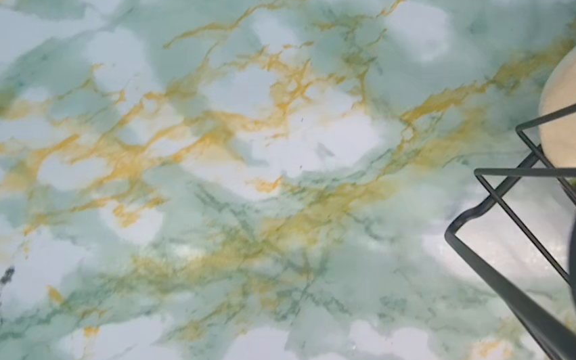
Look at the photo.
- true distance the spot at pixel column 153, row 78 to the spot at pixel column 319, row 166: 9 centimeters
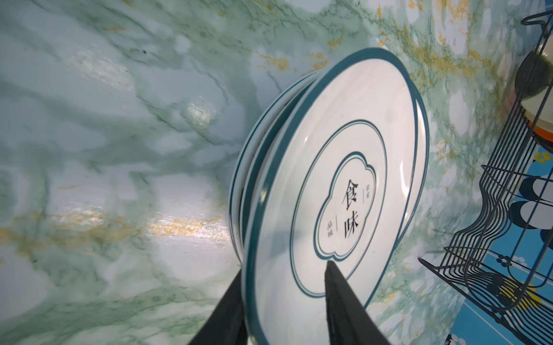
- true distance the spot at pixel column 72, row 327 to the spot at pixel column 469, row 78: 45 centimeters
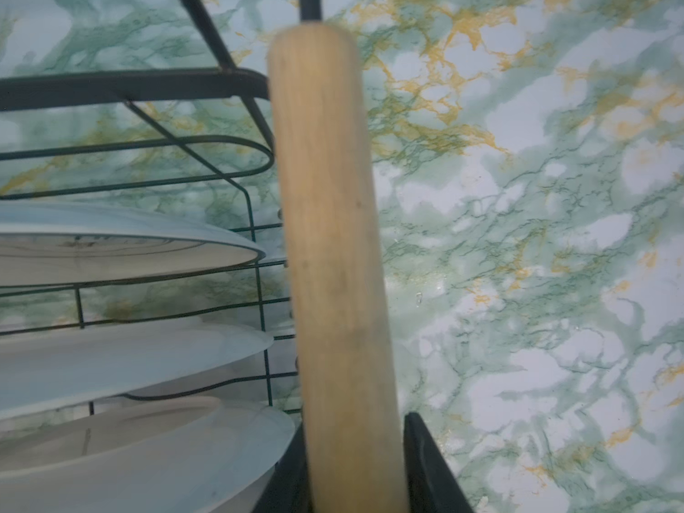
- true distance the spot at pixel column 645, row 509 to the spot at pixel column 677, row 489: 3 centimeters
